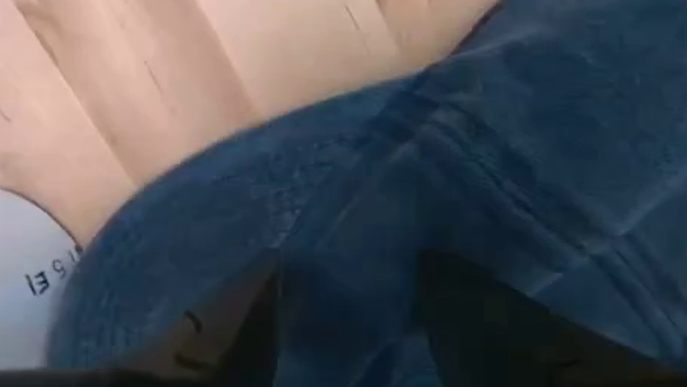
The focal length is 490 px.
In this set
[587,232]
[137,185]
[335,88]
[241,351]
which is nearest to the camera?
[241,351]

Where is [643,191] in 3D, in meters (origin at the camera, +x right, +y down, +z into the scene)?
(0.065, 0.000, 0.109)

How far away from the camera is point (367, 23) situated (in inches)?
4.95

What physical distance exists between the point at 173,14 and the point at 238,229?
0.204 ft

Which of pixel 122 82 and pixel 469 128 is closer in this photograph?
pixel 469 128

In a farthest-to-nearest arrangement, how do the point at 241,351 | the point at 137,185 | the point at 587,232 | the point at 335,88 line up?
the point at 137,185 > the point at 335,88 > the point at 587,232 > the point at 241,351

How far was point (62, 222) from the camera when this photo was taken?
164mm

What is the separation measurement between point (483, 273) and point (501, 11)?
63 mm

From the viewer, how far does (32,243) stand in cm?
15.5

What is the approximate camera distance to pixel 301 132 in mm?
126

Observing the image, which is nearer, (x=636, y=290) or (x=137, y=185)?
(x=636, y=290)

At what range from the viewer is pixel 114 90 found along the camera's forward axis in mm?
143

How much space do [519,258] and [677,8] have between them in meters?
0.06

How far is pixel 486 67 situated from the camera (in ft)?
0.36

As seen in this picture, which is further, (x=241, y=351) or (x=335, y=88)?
(x=335, y=88)

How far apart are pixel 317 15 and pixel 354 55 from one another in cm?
1.4

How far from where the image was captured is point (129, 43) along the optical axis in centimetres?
13.6

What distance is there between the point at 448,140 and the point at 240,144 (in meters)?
0.06

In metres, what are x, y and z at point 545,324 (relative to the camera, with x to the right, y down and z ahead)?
(0.029, 0.019, 0.073)

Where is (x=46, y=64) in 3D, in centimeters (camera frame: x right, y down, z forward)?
(-9.1, -3.9, 14.3)

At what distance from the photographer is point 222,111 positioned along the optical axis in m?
0.14

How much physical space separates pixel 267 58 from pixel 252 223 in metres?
0.04

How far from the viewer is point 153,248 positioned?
142 mm
